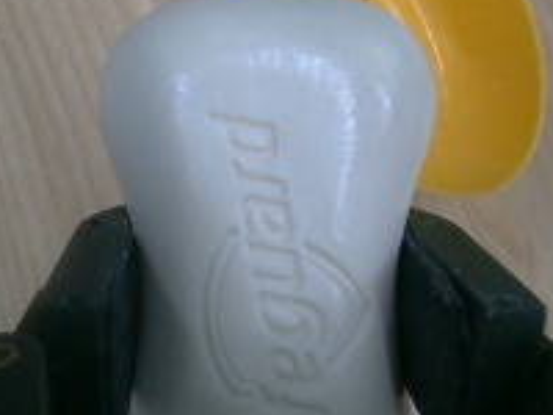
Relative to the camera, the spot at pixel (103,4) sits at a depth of 21.4 centimeters.
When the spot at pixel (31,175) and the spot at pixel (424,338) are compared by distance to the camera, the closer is the spot at pixel (424,338).
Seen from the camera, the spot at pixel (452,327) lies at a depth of 7.7 centimeters.
